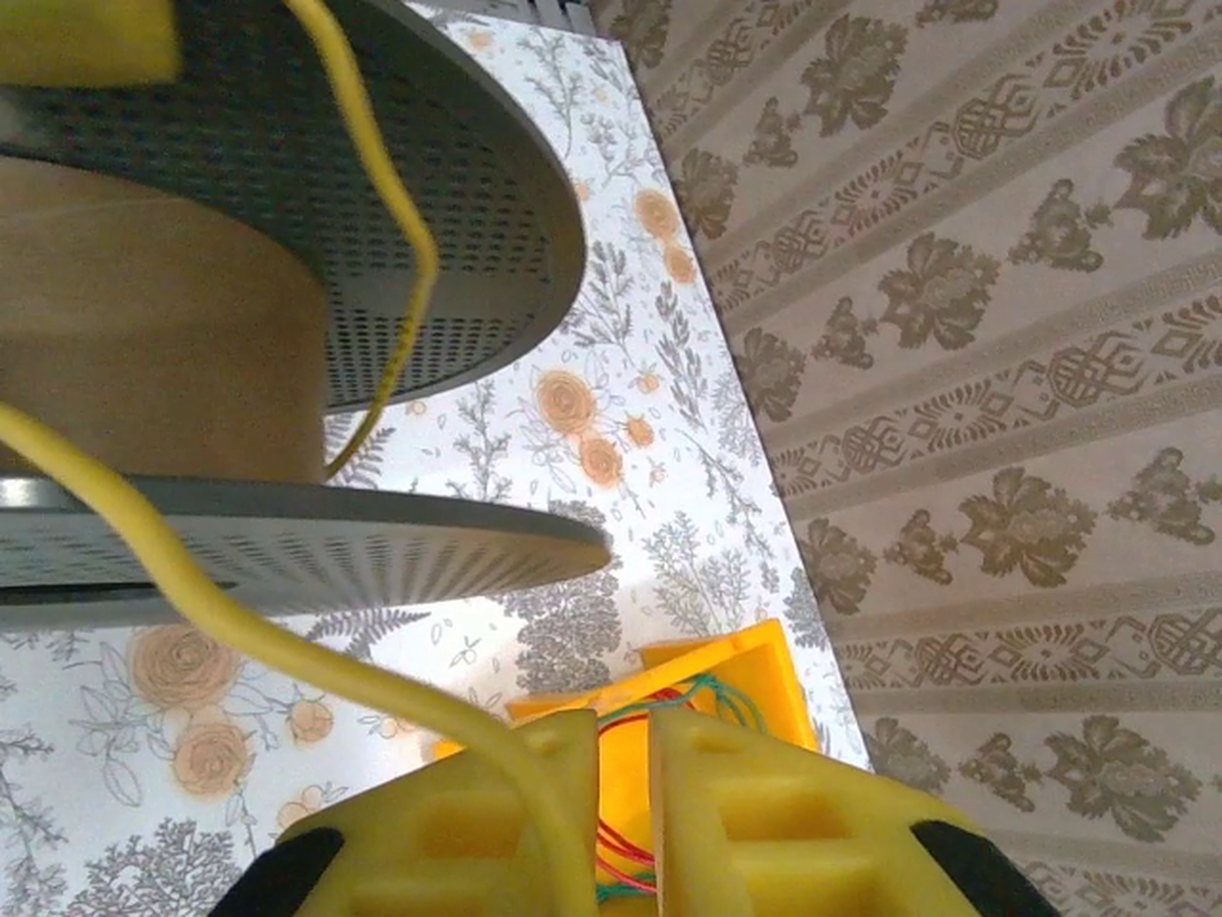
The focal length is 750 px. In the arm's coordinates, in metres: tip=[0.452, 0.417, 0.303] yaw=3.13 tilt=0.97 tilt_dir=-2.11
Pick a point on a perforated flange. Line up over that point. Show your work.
Perforated flange: pixel (243, 138)
Spot straight below the gripper: (224, 741)
Gap right in the image ~ -0.053 m, ignoring height (the point only appears right of the landing spot because of the viewpoint)
Gap up in the image ~ 0.083 m
Image right, in the arm's axes = (cos(yaw), sin(yaw)) = (cos(3.13), sin(3.13)) = (-1.000, 0.012)
Image up, in the arm's axes = (-sin(yaw), cos(yaw)) = (-0.012, -1.000)
Move = gap right * image right + gap up * image up = -0.053 * (-1.000, 0.012) + 0.083 * (-0.012, -1.000) = (0.052, -0.084) m
Goal = tip + move = (0.452, 0.417) + (0.052, -0.084) = (0.504, 0.333) m
Distance to move = sqrt(0.052**2 + (-0.084)**2) = 0.099 m
Lined up already (within 0.02 m)? 0.099 >= 0.02, so no
